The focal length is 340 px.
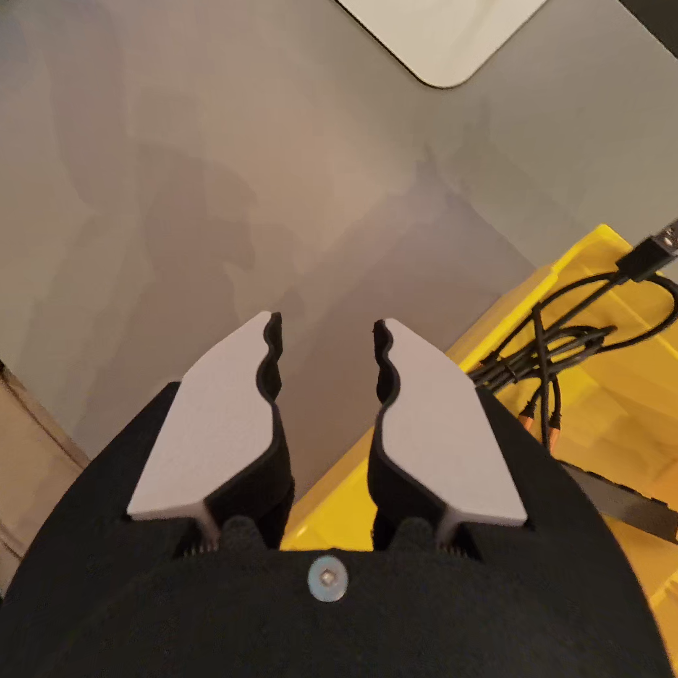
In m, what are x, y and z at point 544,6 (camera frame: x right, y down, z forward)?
(0.169, -0.274, 0.292)

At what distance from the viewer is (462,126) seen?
287 millimetres

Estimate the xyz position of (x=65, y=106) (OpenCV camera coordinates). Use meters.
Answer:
(-0.231, -0.196, 0.281)

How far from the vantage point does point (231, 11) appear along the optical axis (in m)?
0.29

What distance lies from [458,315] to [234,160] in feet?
0.74

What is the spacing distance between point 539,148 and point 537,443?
29.9 centimetres

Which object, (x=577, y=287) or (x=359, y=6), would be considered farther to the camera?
(x=359, y=6)

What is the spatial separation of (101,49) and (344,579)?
16.42 inches

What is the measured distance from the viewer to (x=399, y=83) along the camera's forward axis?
0.29 metres

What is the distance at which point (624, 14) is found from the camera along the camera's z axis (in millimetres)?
293

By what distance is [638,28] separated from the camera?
0.958ft

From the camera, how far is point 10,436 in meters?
0.29

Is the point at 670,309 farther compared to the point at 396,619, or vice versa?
the point at 670,309

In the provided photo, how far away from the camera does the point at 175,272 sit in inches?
10.89

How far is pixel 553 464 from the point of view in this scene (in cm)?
7.2

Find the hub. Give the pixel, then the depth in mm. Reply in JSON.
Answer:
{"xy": [626, 506], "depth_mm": 225}

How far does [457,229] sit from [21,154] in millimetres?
370

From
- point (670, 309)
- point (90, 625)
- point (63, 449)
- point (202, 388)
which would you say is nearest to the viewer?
point (90, 625)
